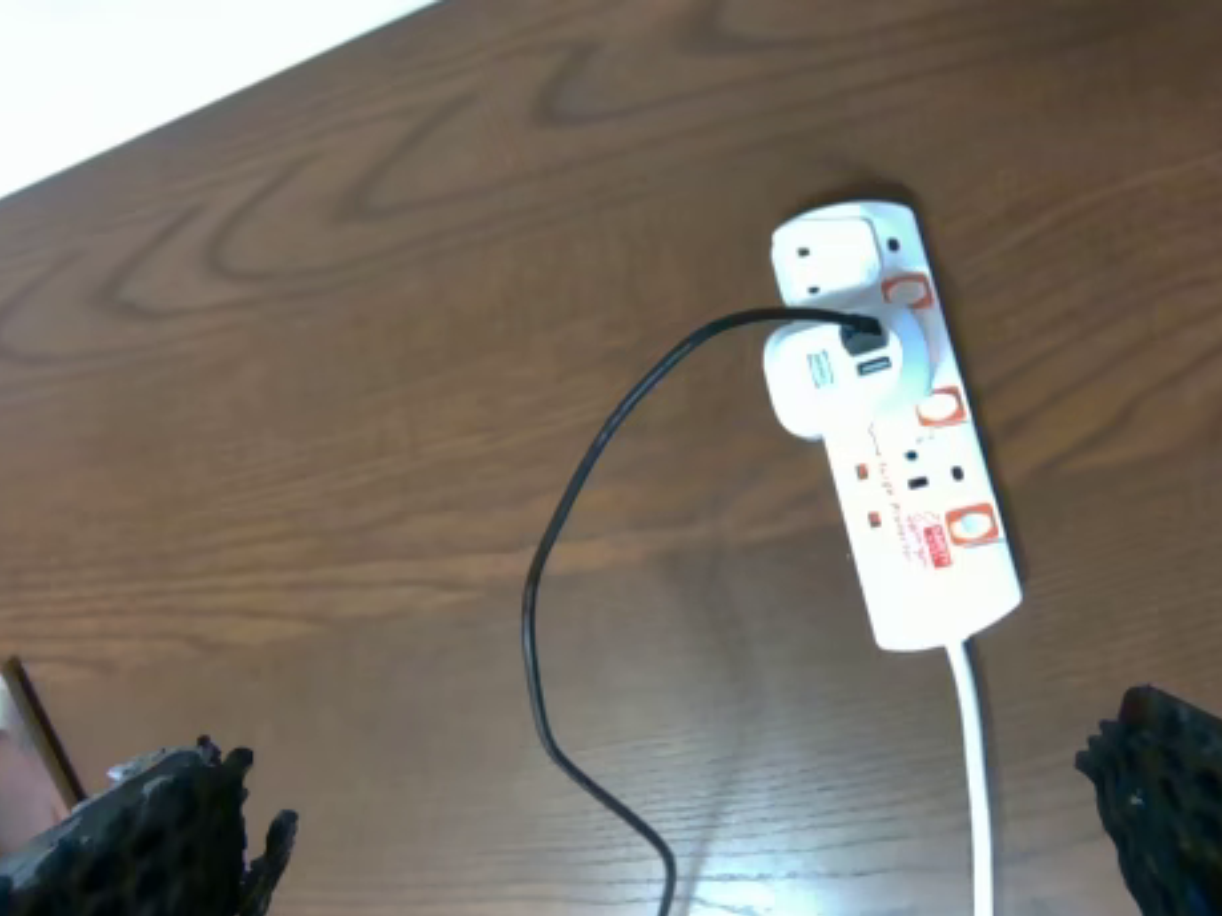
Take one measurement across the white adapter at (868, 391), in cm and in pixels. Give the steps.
Actual size ≈ 20.7 cm
Opposite edges: (815, 212), (943, 646)
Size in pixels = √((943 − 815)² + (646 − 212)²) = 452 px
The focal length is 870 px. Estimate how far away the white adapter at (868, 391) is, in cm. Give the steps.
Distance = focal length × actual size / size in pixels = 870 × 20.7 / 452 = 39.8 cm
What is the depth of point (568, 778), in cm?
45.2
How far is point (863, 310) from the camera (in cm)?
37.8
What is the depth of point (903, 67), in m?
0.428
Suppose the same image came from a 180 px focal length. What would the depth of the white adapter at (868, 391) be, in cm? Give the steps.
Distance = focal length × actual size / size in pixels = 180 × 20.7 / 452 = 8.2 cm
